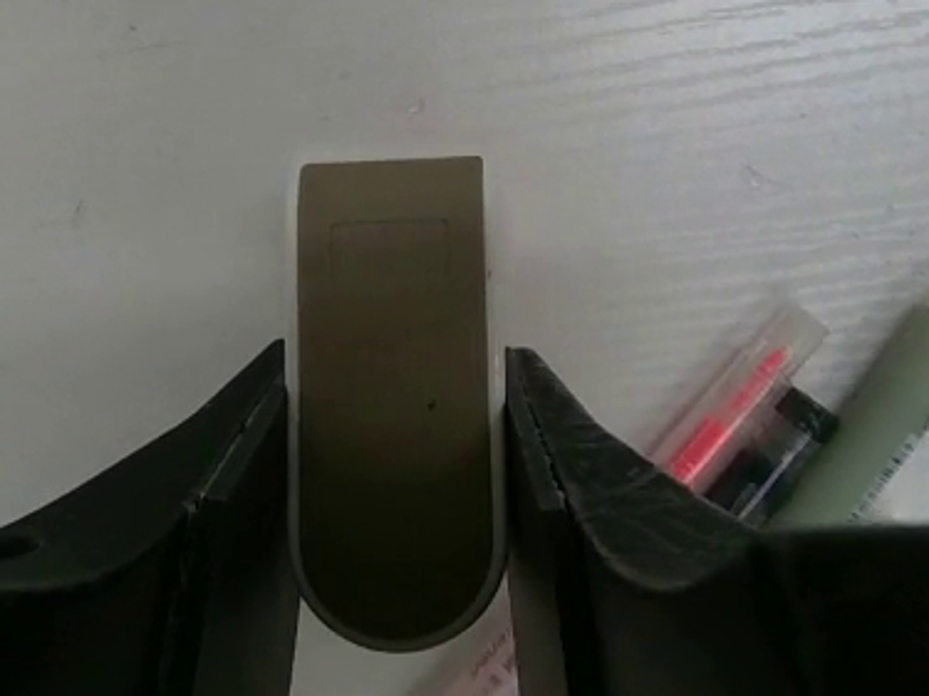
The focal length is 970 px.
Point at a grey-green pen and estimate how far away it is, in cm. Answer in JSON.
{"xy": [927, 357], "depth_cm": 15.0}
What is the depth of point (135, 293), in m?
0.174
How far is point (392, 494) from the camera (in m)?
0.118
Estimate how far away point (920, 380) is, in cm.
15.0
